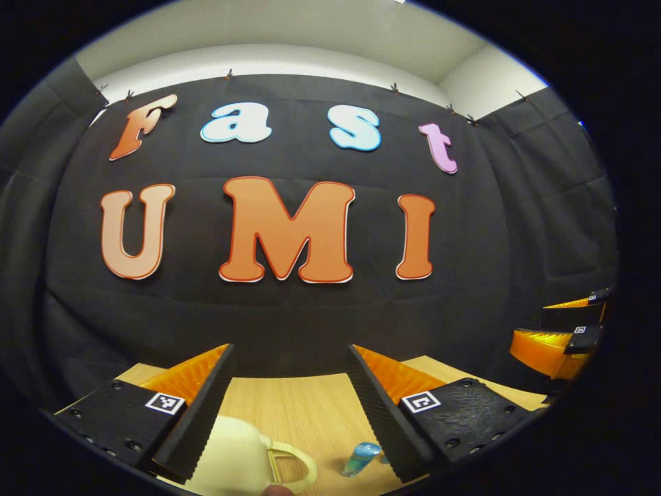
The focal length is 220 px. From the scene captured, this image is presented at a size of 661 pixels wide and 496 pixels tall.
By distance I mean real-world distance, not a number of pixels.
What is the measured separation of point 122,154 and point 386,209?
98.5 centimetres

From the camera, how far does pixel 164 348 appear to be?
49.9cm

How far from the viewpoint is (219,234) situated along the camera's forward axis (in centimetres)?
56.8

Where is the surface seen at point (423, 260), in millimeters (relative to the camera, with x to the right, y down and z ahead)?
(347, 51, 770)

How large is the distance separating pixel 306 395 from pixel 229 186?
0.805 m

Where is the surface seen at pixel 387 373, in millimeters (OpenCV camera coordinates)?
(34, 76, 99)

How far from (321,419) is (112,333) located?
0.768 m

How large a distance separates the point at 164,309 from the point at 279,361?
421 millimetres

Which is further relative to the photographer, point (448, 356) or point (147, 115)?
point (448, 356)

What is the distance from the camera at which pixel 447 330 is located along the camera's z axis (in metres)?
0.831

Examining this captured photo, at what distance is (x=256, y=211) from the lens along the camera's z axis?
600 mm

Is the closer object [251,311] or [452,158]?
[251,311]

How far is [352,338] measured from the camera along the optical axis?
69.6cm

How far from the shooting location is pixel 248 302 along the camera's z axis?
0.594 m

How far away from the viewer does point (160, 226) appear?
0.505 m

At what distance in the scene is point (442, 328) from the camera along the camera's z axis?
82.0 centimetres
